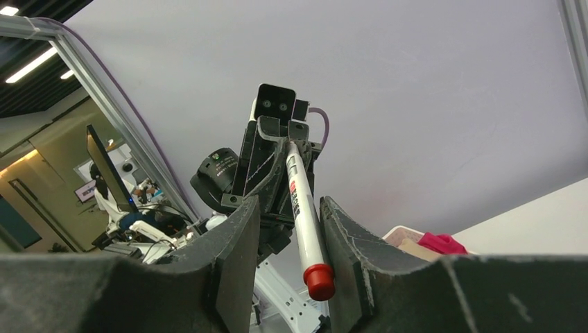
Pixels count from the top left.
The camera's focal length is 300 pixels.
**Please estimate the fingertips' distance from the white marker. Report lengths in centimetres.**
Around 5.1 centimetres, I'd say.

